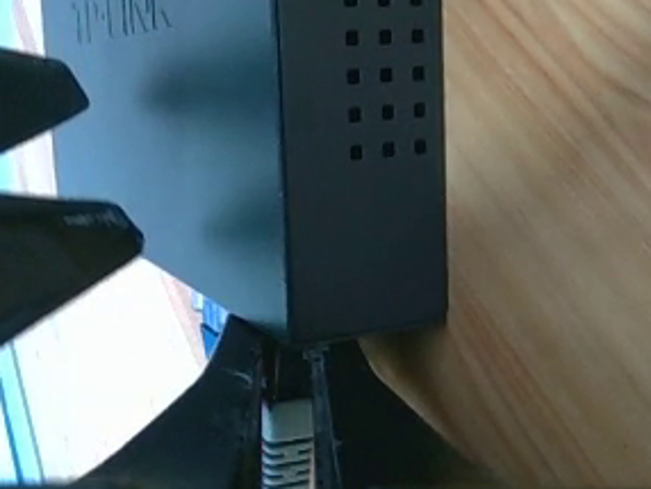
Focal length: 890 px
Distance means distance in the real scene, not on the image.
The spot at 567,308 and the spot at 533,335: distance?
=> 0.8 centimeters
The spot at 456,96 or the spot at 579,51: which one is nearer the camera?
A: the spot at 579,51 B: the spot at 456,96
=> A: the spot at 579,51
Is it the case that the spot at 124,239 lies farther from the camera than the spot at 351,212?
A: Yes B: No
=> A: Yes
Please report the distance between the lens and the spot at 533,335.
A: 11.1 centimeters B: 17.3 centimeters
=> A: 11.1 centimeters
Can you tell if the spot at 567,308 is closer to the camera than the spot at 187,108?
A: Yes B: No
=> A: Yes
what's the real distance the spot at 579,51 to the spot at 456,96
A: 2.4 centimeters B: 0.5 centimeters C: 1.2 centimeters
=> A: 2.4 centimeters
